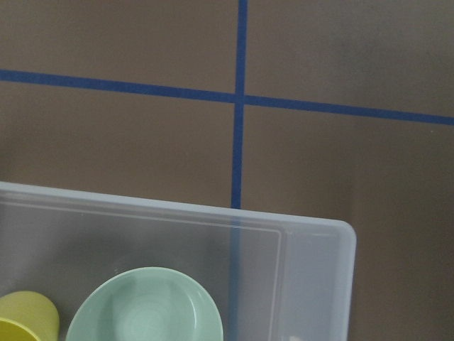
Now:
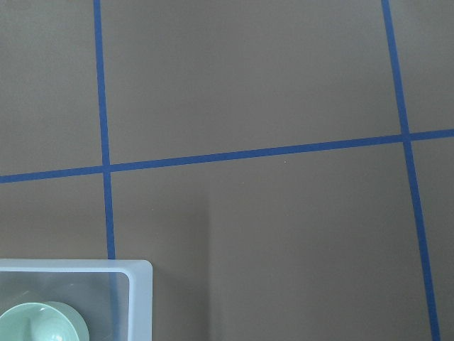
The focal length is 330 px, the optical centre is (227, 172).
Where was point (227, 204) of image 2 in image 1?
[373, 168]
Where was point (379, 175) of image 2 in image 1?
out of view
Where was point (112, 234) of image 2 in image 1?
[238, 186]
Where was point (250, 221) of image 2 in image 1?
[394, 190]
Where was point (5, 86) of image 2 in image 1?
out of view
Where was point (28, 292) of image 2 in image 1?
[110, 253]
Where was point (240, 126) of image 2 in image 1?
[392, 82]
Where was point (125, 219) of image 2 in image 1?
[256, 168]
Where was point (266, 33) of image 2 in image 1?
out of view
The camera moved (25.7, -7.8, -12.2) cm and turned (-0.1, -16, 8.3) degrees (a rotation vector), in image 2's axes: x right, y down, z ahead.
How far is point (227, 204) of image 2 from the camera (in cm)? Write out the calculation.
Match in image 1: (373, 168)
Lens distortion: small
Corrected for the turn = (373, 168) rotated by (0.1, 16, -8.3) degrees = (499, 134)
Disparity in x = 499 - 227 = 272 px
Pixels from centre = 499 - 227 = 272 px
Depth = (focal length · move right - pixels from centre · move ahead) / disparity = (330 · 25.7 - 272 · (-12.2)) / 272 = (8481 - (-3318.4)) / 272 = 11799.4 / 272 = 43.4 cm
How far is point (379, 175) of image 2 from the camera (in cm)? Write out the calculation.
Match in image 1: out of view, so can't triangulate
Depth ≈ 42.5 cm
